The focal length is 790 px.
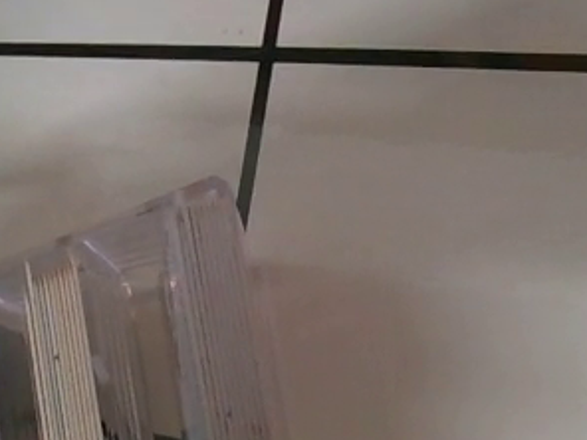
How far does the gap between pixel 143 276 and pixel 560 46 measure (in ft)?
0.36

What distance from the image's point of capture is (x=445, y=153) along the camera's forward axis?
0.596 feet

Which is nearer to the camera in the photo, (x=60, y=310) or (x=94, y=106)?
(x=60, y=310)

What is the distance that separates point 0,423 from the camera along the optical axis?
0.483 ft

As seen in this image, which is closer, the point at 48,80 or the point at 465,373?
the point at 465,373

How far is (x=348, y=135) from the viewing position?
7.49 inches

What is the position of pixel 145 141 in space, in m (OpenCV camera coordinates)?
(-0.039, -0.020, 0.209)

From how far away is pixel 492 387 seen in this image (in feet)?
0.55

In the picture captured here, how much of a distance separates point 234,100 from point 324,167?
3.0 centimetres

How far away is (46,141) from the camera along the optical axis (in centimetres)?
22.0

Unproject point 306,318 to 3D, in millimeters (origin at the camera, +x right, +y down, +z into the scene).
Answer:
(3, 23, 185)

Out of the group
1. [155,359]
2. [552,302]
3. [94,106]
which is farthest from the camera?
[94,106]

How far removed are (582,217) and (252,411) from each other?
0.09 metres

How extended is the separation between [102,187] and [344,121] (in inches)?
2.67

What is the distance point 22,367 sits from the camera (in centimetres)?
15.1

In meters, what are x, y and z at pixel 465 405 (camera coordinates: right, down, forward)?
(0.038, 0.041, 0.169)

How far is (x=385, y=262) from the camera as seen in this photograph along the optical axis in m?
0.18

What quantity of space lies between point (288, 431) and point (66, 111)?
0.352ft

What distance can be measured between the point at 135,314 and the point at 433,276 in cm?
7.5

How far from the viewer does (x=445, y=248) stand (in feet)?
0.58

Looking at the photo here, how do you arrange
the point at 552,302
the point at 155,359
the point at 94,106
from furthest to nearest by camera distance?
the point at 94,106 → the point at 155,359 → the point at 552,302

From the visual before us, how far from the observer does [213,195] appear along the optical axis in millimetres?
131

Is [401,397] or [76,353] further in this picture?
[401,397]
